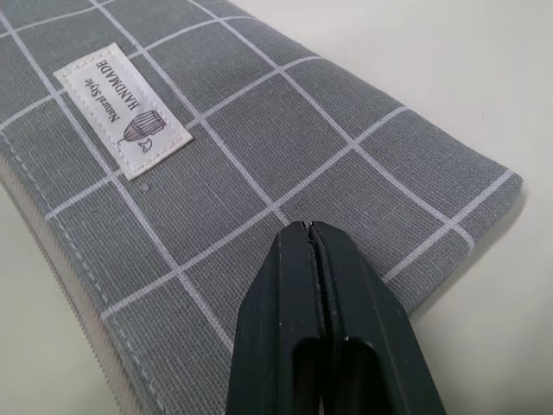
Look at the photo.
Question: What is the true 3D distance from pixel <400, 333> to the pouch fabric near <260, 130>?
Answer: 7.7 cm

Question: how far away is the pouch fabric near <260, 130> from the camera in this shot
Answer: 11.4 cm

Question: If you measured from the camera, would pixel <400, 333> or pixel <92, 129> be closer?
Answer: Pixel <400, 333>

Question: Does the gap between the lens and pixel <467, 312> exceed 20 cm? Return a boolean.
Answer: False

